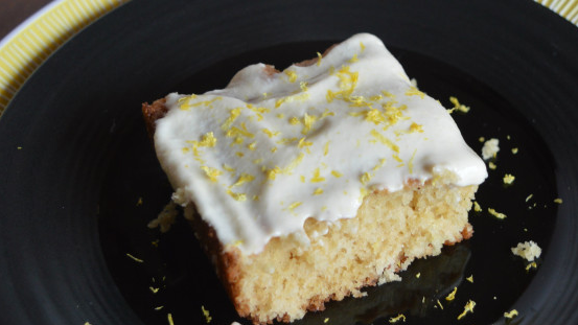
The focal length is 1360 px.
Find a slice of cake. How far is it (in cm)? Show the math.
Position in the image: (317, 179)
Endpoints: (171, 182), (483, 168)
Span in the image = √((483 - 171)² + (182 - 168)²) = 312 px
Real span ≈ 8.5 cm
Depth = focal length · real span / span in the image = 1360 · 8.5 / 312 = 37.1 cm
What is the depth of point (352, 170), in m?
0.365
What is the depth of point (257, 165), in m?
0.366
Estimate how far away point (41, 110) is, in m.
0.397
